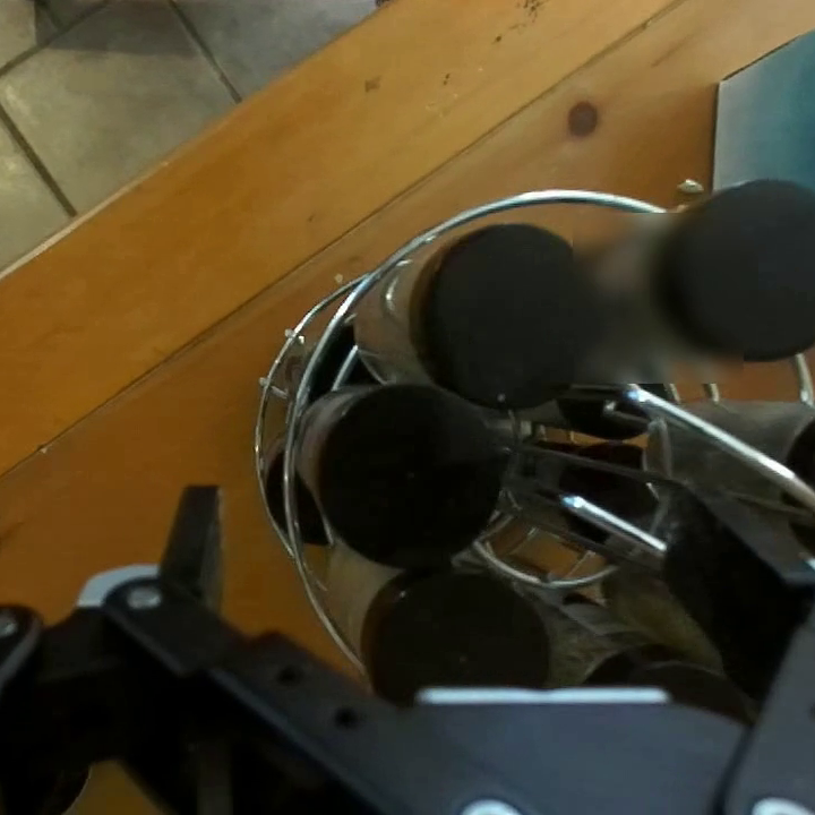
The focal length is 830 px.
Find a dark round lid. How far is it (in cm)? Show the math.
Position in the image: (757, 250)
Edges: (756, 181), (756, 360)
Size in pixels = 360 − 181 = 179 px
Actual size ≈ 4.3 cm
Depth = focal length × actual size ÷ size in pixels = 830 × 4.3 ÷ 179 = 19.9 cm
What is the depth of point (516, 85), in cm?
43.1
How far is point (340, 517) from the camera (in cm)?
19.8
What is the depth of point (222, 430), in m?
0.423
